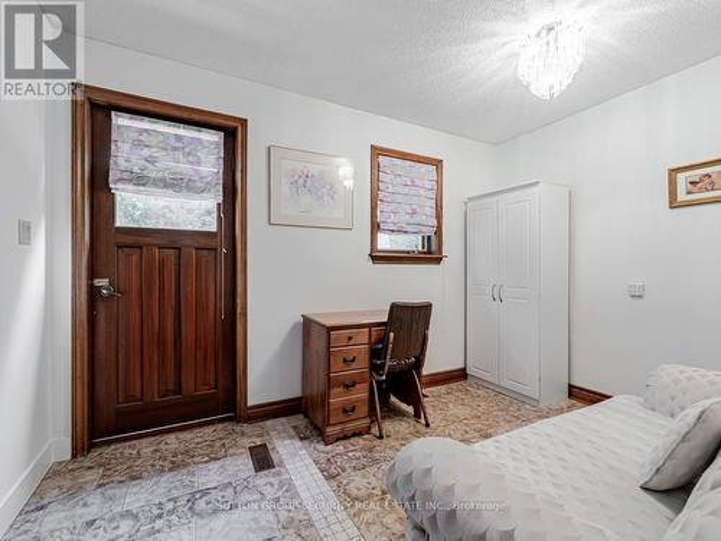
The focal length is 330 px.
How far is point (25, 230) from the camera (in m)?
1.685
